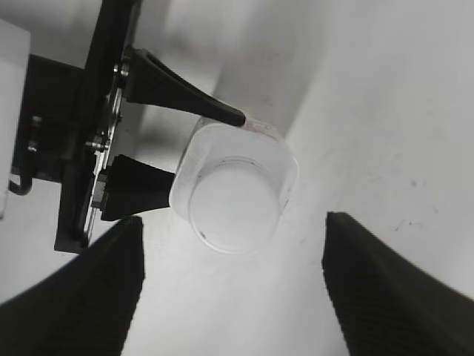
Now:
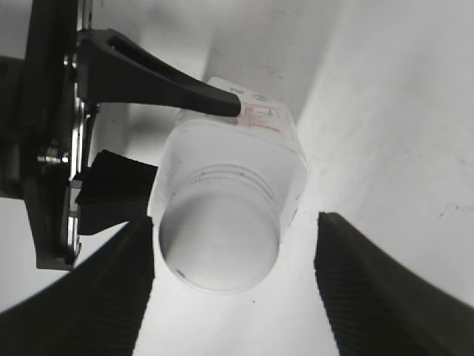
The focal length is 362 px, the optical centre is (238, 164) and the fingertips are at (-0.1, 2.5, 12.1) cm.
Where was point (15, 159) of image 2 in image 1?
[70, 143]
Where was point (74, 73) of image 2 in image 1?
[120, 79]
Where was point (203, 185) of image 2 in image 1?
[225, 168]
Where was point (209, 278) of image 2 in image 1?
[225, 239]
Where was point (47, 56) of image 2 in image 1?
[99, 66]
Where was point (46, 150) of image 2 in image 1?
[93, 138]
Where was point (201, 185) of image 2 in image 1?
[223, 168]
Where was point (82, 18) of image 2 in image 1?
[128, 39]
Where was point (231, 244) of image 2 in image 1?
[245, 213]
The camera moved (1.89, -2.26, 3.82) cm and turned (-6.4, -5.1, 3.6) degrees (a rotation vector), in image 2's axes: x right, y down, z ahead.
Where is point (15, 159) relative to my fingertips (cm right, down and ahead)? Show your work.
In image 1: (70, 143)
Lens distortion: small
Without the rotation = (70, 143) rotated by (6.4, 5.1, -3.6) degrees = (104, 113)
Parallax in x = 104 - 15 = 89 px
Pixels from centre = 104 - 238 = -134 px
Depth = (focal length × move right - pixels from centre × move ahead) / parallax = (362 × 1.89 - (-134) × 3.82) / 89 = (684.18 - (-511.88)) / 89 = 1196.06 / 89 = 13.4 cm
Right of the camera = (x - centre x) × depth / focal length = (15 - 238) × 13.4 / 362 = -8.3 cm
Down from the camera = (y - centre y) × depth / focal length = (159 - 164) × 13.4 / 362 = -0.2 cm
Offset = (right, down, depth) - fingertips = (-8.3, -0.2, 13.4) - (-0.1, 2.5, 12.1) = (-8.2, -2.7, 1.3) cm
Is that point where the fingertips would close? no
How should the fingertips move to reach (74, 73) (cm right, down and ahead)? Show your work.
In image 1: (120, 79)
Lens distortion: small
Without the rotation = (120, 79) rotated by (6.4, 5.1, -3.6) degrees = (145, 45)
Parallax in x = 145 - 74 = 71 px
Pixels from centre = 145 - 238 = -93 px
Depth = (focal length × move right - pixels from centre × move ahead) / parallax = (362 × 1.89 - (-93) × 3.82) / 71 = (684.18 - (-355.26)) / 71 = 1039.44 / 71 = 14.6 cm
Right of the camera = (x - centre x) × depth / focal length = (74 - 238) × 14.6 / 362 = -6.6 cm
Down from the camera = (y - centre y) × depth / focal length = (73 - 164) × 14.6 / 362 = -3.7 cm
Offset = (right, down, depth) - fingertips = (-6.6, -3.7, 14.6) - (-0.1, 2.5, 12.1) = (-6.5, -6.2, 2.5) cm
Is that point where the fingertips would close? no
